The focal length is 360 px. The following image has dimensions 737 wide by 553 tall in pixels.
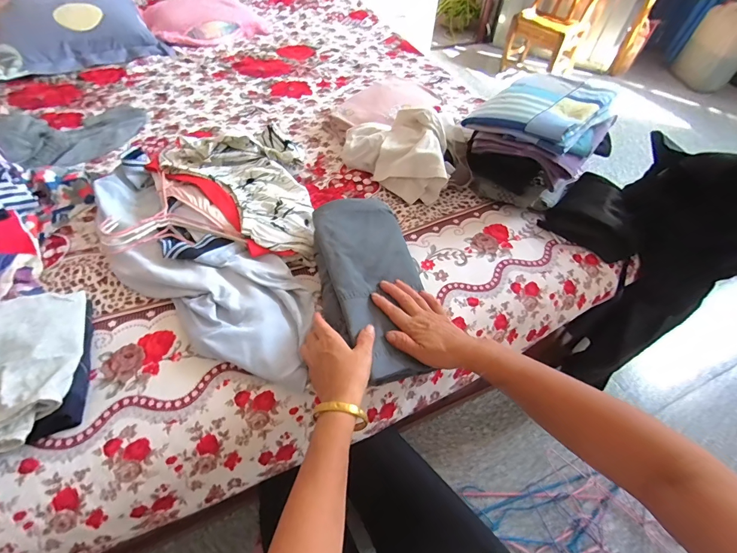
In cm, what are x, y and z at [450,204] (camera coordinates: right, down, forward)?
(16.2, -14.1, 70.3)

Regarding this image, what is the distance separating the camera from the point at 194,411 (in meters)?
0.43

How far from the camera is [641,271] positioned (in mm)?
647

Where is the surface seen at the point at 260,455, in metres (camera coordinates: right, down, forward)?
(-0.136, 0.225, 0.447)

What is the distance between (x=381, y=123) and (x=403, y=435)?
75.5cm

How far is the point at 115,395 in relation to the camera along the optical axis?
0.44 m

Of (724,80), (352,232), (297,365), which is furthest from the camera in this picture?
(724,80)

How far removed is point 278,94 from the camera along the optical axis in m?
0.95

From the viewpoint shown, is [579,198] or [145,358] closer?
[145,358]

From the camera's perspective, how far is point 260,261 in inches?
21.46

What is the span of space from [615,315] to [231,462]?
0.75 m

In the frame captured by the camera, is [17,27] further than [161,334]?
Yes

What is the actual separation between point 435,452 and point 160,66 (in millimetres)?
1275

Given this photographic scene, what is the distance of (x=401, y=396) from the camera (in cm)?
50.4

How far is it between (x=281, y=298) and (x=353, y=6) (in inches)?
54.19

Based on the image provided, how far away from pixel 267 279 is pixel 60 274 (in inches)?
13.05

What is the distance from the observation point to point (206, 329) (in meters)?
0.47

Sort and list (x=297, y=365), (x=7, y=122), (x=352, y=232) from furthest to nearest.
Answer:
1. (x=7, y=122)
2. (x=352, y=232)
3. (x=297, y=365)

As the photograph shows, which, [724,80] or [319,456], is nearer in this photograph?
[319,456]

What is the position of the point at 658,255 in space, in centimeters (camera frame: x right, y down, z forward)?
(51.3, -3.6, 62.8)

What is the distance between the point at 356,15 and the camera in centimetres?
133.3

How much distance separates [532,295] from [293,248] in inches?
15.40

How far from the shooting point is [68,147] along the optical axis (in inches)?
28.99
